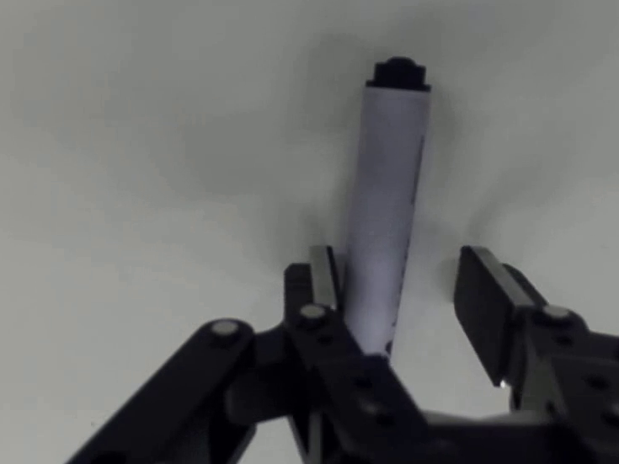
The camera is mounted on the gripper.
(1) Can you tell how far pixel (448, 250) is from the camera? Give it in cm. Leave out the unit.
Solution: 16.9
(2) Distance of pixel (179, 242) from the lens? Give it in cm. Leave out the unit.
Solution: 16.7
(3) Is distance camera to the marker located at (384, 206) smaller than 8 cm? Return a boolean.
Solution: False
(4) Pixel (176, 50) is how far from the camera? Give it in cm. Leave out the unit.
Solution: 15.5
